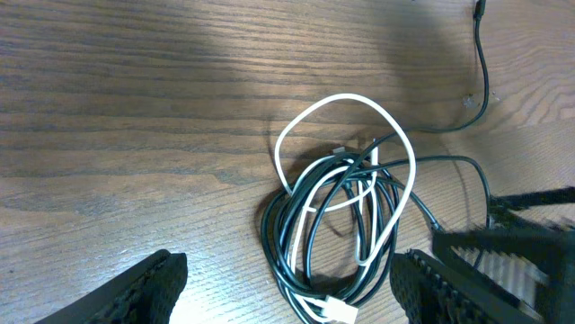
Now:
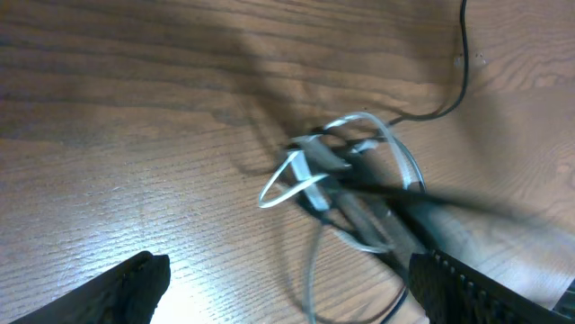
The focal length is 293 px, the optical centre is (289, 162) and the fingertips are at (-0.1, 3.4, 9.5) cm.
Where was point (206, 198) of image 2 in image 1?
[210, 256]
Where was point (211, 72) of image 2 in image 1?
[214, 136]
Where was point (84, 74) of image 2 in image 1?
[98, 149]
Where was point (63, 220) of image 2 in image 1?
[75, 284]
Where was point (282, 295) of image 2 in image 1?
out of view
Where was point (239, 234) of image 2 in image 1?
[243, 291]
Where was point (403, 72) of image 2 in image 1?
[409, 118]
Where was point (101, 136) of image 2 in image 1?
[112, 203]
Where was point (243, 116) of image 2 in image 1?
[245, 175]
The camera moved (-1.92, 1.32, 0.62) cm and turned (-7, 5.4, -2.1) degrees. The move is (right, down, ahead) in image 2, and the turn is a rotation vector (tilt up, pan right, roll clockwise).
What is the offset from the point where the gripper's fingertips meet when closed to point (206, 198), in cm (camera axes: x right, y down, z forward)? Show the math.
Same point in image 1: (210, 256)
Lens distortion: small
Corrected for the turn = (210, 256) rotated by (7, -5.4, 2.1) degrees = (180, 217)
Shift in x = 180 - 206 = -26 px
Pixels from centre = 180 - 289 = -109 px
Depth = (focal length · move right - pixels from centre · move ahead) / shift = (293 · (-1.92) - (-109) · 0.62) / (-26) = (-562.56 - (-67.58)) / (-26) = -494.98 / (-26) = 19.0 cm
Right of the camera = (x - centre x) · depth / focal length = (206 - 289) · 19.0 / 293 = -5.4 cm
Down from the camera = (y - centre y) · depth / focal length = (198 - 162) · 19.0 / 293 = 2.3 cm
Offset = (right, down, depth) - fingertips = (-5.4, 2.3, 19.0) - (-0.1, 3.4, 9.5) = (-5.3, -1.1, 9.5) cm
Would the fingertips close on that exact spot? no
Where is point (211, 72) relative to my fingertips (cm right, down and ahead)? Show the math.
Same point in image 1: (214, 136)
Lens distortion: small
Corrected for the turn = (214, 136) rotated by (7, -5.4, 2.1) degrees = (184, 95)
Shift in x = 184 - 211 = -27 px
Pixels from centre = 184 - 289 = -105 px
Depth = (focal length · move right - pixels from centre · move ahead) / shift = (293 · (-1.92) - (-105) · 0.62) / (-27) = (-562.56 - (-65.1)) / (-27) = -497.46 / (-27) = 18.4 cm
Right of the camera = (x - centre x) · depth / focal length = (211 - 289) · 18.4 / 293 = -4.9 cm
Down from the camera = (y - centre y) · depth / focal length = (72 - 162) · 18.4 / 293 = -5.7 cm
Offset = (right, down, depth) - fingertips = (-4.9, -5.7, 18.4) - (-0.1, 3.4, 9.5) = (-4.8, -9.1, 8.9) cm
Would the fingertips close on that exact spot? no
